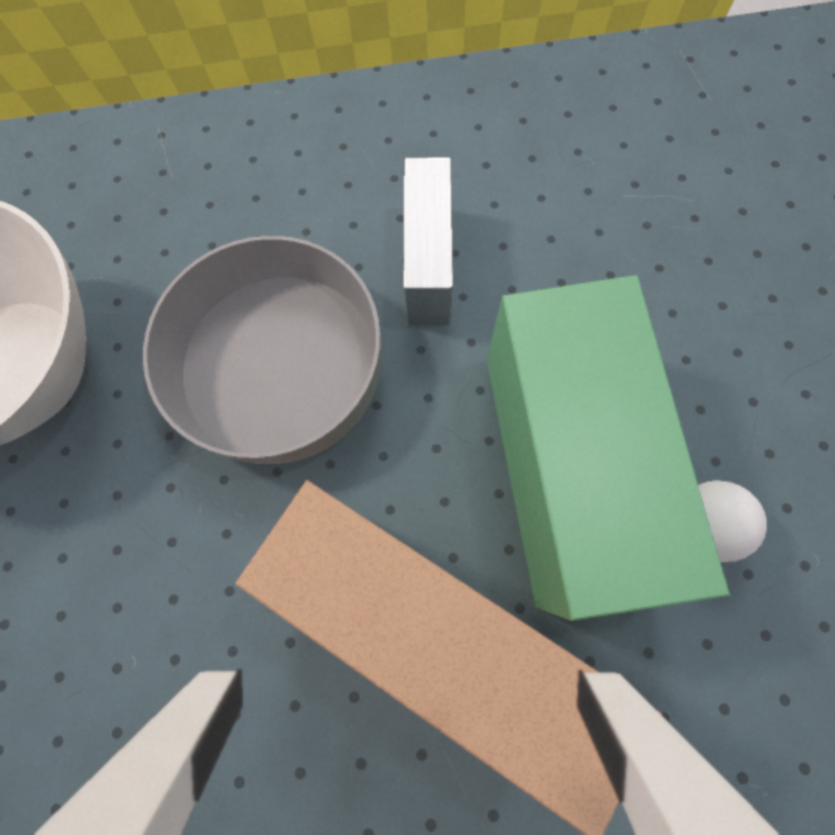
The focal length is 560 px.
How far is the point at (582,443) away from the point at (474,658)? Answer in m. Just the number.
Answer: 0.102
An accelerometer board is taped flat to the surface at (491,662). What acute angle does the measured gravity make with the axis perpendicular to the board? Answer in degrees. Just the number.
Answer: 0
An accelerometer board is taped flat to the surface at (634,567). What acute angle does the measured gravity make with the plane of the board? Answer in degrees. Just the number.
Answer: 90
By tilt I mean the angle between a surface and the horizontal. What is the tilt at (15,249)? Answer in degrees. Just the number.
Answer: 64
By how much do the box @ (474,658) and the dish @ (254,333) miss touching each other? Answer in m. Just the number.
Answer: 0.035
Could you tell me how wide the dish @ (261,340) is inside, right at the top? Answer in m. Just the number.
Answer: 0.131
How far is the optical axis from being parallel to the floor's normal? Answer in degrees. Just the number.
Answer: 15
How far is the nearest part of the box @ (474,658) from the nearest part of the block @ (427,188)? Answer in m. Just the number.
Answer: 0.123
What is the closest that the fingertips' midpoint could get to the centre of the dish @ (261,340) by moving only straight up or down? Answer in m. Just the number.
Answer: 0.175
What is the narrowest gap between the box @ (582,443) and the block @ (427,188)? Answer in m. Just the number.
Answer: 0.034
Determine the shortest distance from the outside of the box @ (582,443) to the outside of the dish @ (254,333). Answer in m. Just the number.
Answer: 0.063
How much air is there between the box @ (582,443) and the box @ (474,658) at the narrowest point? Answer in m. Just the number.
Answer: 0.012
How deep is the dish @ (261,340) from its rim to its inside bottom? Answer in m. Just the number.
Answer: 0.039
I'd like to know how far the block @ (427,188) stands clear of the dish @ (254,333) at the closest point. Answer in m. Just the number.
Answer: 0.018
